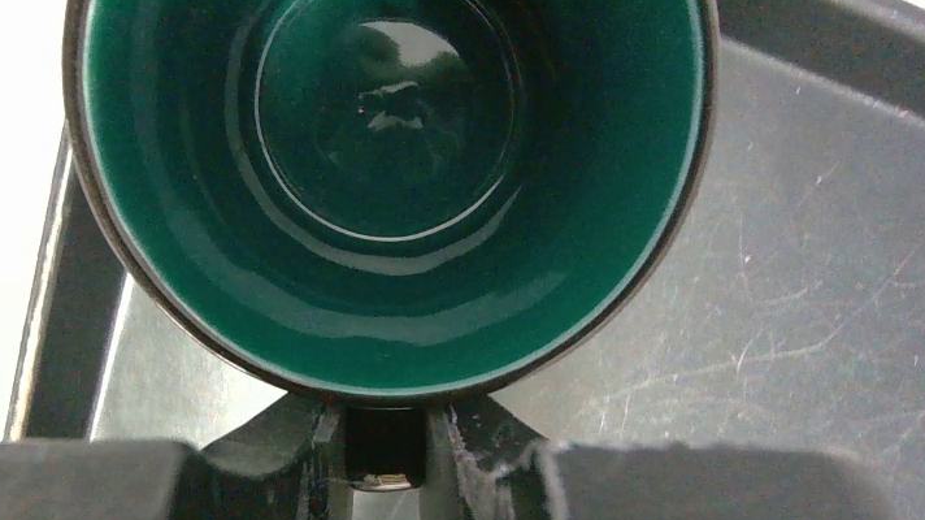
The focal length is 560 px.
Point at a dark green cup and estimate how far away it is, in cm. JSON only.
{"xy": [390, 137], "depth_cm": 14.9}
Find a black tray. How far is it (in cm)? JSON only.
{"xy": [764, 350], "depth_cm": 17.5}
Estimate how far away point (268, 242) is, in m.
0.13
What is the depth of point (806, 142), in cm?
15.9
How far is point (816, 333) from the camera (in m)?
0.17
